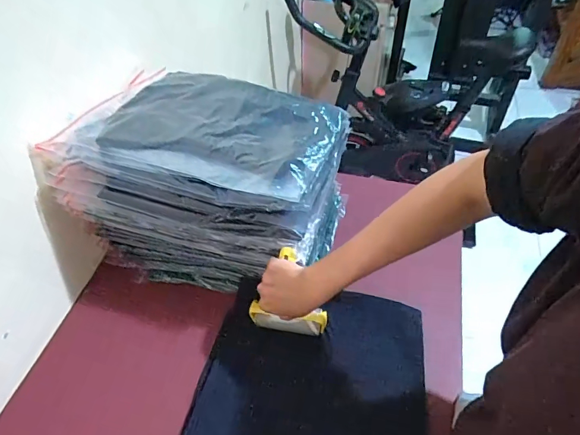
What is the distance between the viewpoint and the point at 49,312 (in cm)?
121.6

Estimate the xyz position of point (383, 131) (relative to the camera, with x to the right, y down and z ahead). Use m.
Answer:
(0.404, -0.376, 1.770)

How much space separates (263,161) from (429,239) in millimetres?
237

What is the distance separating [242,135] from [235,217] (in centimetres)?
13.5

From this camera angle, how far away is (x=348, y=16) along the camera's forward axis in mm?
1399

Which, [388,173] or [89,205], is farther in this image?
[388,173]

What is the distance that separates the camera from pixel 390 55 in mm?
2392

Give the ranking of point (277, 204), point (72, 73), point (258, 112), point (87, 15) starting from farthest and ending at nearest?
1. point (72, 73)
2. point (87, 15)
3. point (258, 112)
4. point (277, 204)

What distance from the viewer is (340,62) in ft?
5.806

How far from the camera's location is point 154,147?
0.560 meters

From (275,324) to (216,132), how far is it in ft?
0.996

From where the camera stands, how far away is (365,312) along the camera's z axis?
648mm

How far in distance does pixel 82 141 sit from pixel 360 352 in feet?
1.677

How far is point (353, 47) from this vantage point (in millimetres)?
1417

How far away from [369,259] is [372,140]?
1434 mm

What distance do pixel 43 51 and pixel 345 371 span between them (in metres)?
1.803

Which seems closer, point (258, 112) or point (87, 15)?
point (258, 112)

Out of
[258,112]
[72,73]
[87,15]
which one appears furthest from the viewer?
[72,73]

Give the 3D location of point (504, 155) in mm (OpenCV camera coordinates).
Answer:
(179, -52, 340)

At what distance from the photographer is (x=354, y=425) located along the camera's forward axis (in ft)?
1.854

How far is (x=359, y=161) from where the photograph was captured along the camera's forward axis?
6.098ft

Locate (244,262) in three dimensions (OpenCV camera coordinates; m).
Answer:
(-0.072, 0.072, 0.641)

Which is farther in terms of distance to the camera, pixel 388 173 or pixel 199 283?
pixel 388 173
